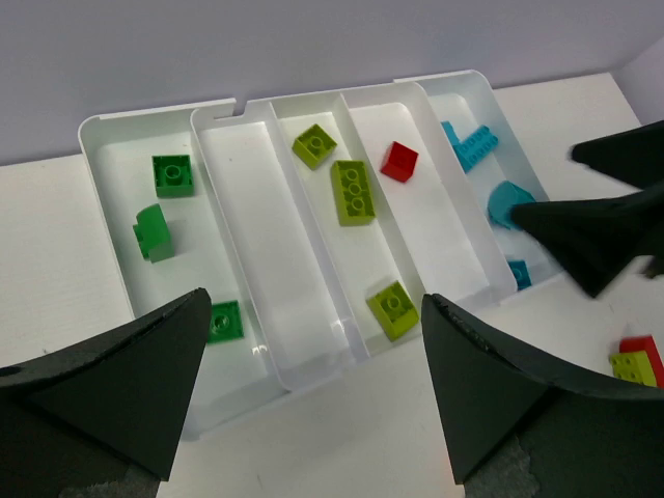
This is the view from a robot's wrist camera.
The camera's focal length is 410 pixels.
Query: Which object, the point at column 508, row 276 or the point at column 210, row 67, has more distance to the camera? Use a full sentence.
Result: Checking the point at column 508, row 276 against the point at column 210, row 67, the farther from the camera turns out to be the point at column 508, row 276.
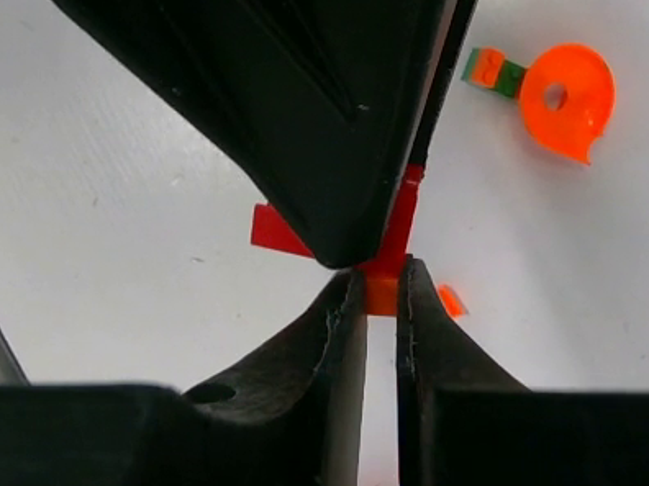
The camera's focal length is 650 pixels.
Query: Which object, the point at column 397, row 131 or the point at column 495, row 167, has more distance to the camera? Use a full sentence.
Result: Checking the point at column 397, row 131 against the point at column 495, row 167, the farther from the camera turns out to be the point at column 495, row 167.
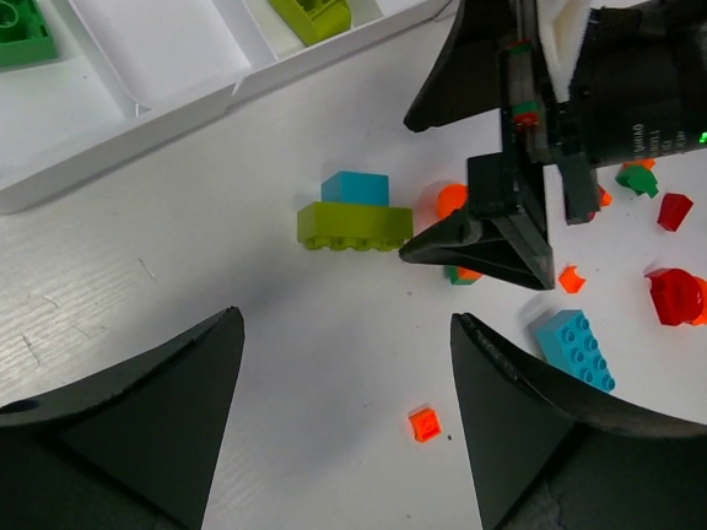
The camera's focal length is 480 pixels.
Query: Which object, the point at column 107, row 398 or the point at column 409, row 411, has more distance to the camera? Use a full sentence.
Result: Checking the point at column 107, row 398 against the point at column 409, row 411, the farther from the camera turns out to be the point at column 409, row 411.
